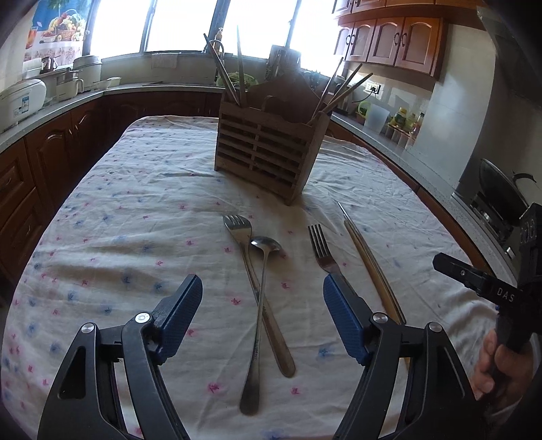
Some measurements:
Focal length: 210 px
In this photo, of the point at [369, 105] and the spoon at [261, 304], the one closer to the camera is the spoon at [261, 304].
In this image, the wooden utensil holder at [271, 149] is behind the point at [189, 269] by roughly 87 mm.
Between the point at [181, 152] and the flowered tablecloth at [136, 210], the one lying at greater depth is the point at [181, 152].
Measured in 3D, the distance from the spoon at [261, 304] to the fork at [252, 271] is 36 mm.
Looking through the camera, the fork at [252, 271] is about 195 mm away.
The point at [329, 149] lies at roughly 559 mm from the camera.
